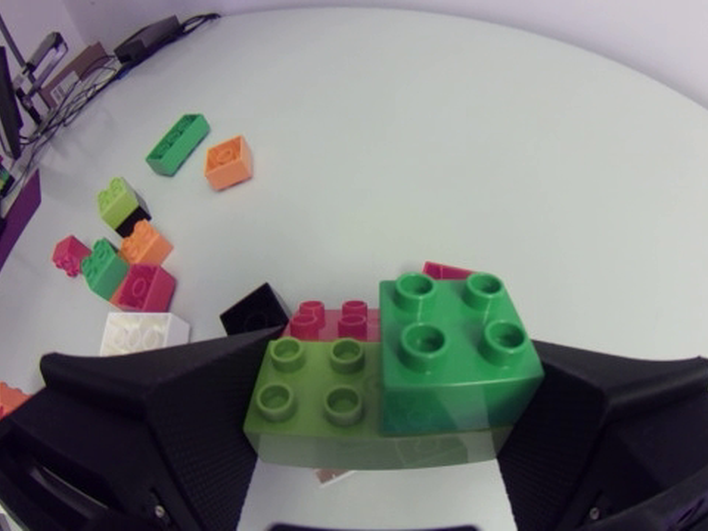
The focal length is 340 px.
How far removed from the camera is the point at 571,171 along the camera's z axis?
0.183 metres

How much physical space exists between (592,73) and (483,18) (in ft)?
0.579

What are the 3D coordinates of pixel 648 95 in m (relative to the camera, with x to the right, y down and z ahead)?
(0.294, -0.170, 0.206)

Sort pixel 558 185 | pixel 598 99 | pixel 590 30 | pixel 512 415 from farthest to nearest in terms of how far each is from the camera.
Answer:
pixel 590 30, pixel 598 99, pixel 558 185, pixel 512 415

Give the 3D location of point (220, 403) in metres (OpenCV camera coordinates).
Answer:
(-0.032, 0.033, 0.071)

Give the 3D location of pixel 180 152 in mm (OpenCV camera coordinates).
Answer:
(-161, -100, 266)

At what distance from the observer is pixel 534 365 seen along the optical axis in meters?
0.068

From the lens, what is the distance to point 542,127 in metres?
0.206

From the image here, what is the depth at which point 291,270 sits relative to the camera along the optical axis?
0.192 meters

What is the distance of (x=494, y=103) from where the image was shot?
22.9 cm

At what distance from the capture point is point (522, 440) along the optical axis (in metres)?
0.073

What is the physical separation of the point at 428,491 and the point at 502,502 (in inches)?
1.34

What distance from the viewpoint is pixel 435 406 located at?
0.070 meters

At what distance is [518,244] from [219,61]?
1.543 ft

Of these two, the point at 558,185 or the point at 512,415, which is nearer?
the point at 512,415

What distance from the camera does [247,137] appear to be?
0.882ft

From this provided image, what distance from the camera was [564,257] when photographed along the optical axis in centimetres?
15.8

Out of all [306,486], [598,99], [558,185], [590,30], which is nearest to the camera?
[306,486]

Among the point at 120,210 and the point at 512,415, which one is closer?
the point at 512,415

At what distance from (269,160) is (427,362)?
0.724 ft

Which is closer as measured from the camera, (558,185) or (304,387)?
(304,387)

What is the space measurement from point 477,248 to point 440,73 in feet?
0.620
